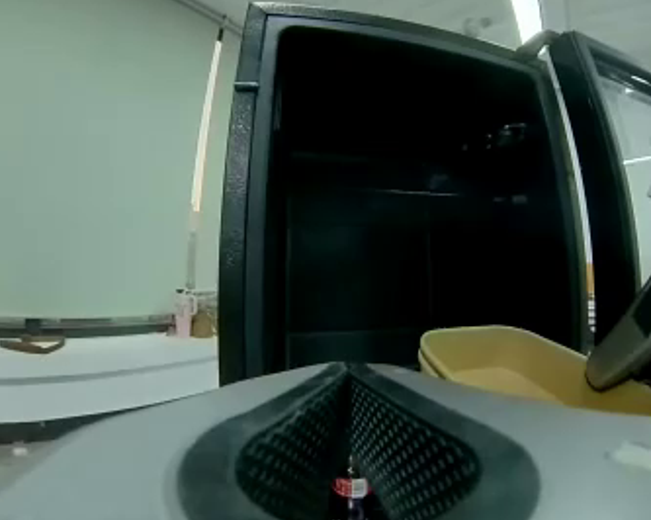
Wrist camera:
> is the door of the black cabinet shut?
No, it's standing open.
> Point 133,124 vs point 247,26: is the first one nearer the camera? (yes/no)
No
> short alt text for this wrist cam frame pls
Gripper facing an open black cabinet
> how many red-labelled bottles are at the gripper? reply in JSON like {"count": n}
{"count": 1}
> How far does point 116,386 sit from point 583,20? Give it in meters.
4.24 meters
